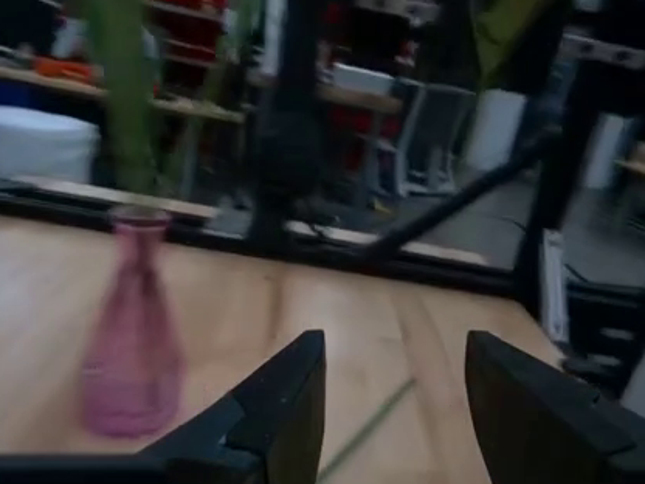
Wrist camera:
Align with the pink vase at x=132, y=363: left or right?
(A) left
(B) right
A
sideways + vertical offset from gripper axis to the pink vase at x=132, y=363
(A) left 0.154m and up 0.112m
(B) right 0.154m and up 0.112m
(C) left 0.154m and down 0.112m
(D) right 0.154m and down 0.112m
C
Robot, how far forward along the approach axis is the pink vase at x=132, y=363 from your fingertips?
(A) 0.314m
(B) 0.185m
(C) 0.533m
B
